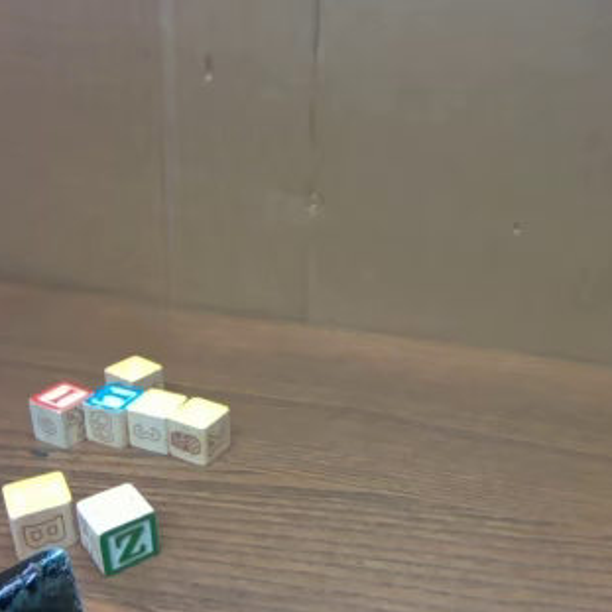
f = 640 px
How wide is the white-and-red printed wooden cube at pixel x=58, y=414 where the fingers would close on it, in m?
Something like 0.034 m.

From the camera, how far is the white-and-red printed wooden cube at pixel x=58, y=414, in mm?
415 mm, roughly.

